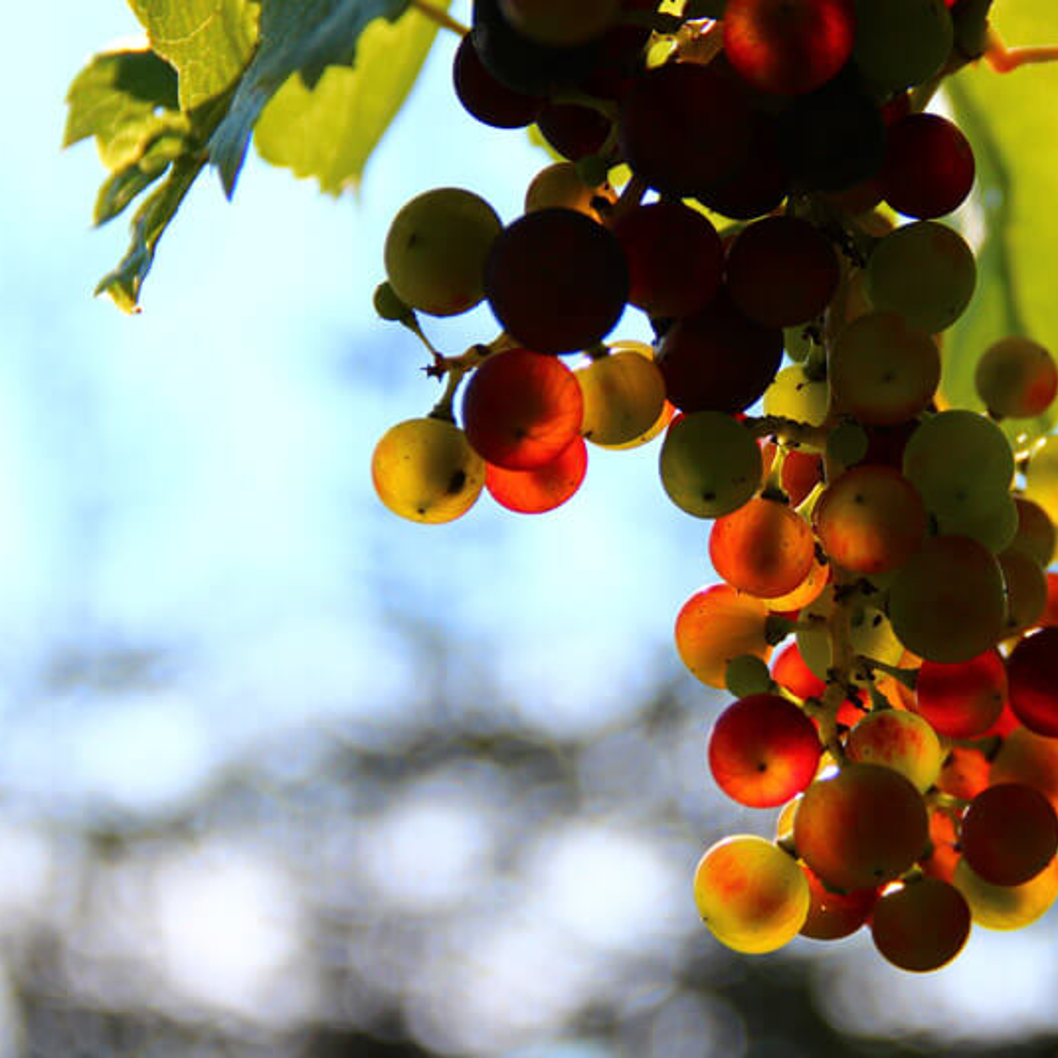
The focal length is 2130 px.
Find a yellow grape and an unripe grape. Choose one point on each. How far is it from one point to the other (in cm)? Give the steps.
Yellow grape: at (750, 894), depth ≈ 21.1 cm
Unripe grape: at (861, 827), depth ≈ 20.5 cm
Gap across the image ≈ 1.3 cm
Depth gap = 21.1 - 20.5 = 0.6 cm
Straight-line distance = sqrt(gap across the image^2 + depth gap^2) = sqrt(1.3^2 + 0.6^2) = 1.4 cm
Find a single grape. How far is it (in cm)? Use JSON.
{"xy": [556, 281], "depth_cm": 19.5}
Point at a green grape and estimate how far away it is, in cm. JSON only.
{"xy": [441, 250], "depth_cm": 20.4}
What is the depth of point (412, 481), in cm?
20.8
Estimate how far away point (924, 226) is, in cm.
21.4
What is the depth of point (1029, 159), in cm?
30.3
